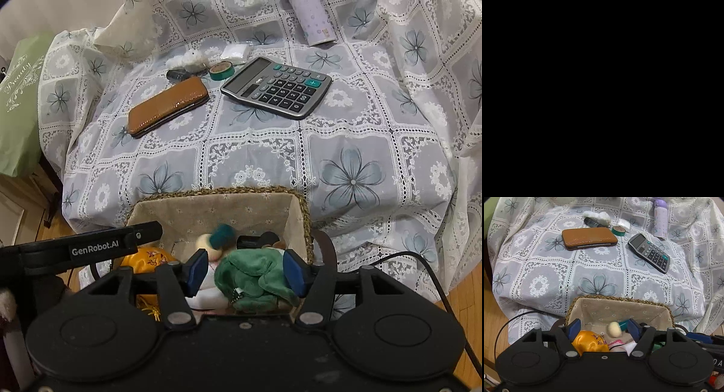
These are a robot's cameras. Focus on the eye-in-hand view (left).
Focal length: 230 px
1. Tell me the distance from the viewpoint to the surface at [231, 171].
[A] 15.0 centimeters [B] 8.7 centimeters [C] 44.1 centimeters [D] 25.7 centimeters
[D]
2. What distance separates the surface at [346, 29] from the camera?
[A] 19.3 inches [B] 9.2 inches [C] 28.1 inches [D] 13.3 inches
[D]
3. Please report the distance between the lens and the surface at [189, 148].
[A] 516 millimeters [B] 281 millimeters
[B]
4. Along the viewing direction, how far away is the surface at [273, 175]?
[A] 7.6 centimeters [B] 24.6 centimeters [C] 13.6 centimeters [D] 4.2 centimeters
[B]
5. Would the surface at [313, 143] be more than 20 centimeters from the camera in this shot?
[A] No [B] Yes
[B]
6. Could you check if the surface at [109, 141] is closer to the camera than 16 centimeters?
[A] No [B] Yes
[A]
